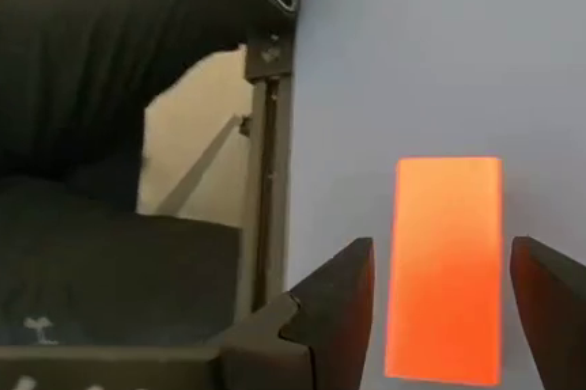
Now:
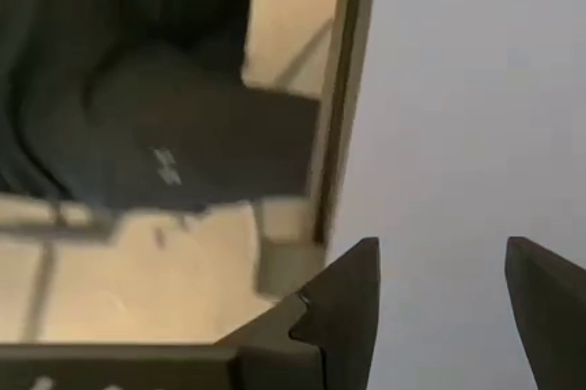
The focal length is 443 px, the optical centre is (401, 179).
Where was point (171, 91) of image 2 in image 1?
[43, 242]
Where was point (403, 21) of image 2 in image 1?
[327, 242]
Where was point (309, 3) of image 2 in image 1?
[208, 102]
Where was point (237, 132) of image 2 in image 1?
[130, 282]
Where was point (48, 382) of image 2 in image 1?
on the gripper
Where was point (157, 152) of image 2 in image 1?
[29, 321]
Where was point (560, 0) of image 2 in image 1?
[505, 223]
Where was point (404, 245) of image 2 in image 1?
out of view
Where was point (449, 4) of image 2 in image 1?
[379, 224]
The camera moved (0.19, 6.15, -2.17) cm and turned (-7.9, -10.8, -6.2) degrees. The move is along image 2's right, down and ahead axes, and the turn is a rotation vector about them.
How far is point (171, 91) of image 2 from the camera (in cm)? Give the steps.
In image 1: (43, 242)
Lens distortion: small
Without the rotation = (43, 242) rotated by (7.9, 10.8, 6.2) degrees = (164, 147)
Parallax in y = 147 - 91 = 56 px
Pixels from centre = 147 - 179 = -32 px
Depth = (focal length * move down - pixels from centre * move ahead) / parallax = (443 * 6.15 - (-32) * (-2.17)) / 56 = (2724.45 - 69.44) / 56 = 2655.01 / 56 = 47.4 cm
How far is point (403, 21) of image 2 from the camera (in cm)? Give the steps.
In image 1: (327, 242)
Lens distortion: small
Without the rotation = (327, 242) rotated by (7.9, 10.8, 6.2) degrees = (409, 176)
Parallax in y = 176 - 21 = 155 px
Pixels from centre = 176 - 179 = -3 px
Depth = (focal length * move down - pixels from centre * move ahead) / parallax = (443 * 6.15 - (-3) * (-2.17)) / 155 = (2724.45 - 6.51) / 155 = 2717.94 / 155 = 17.5 cm
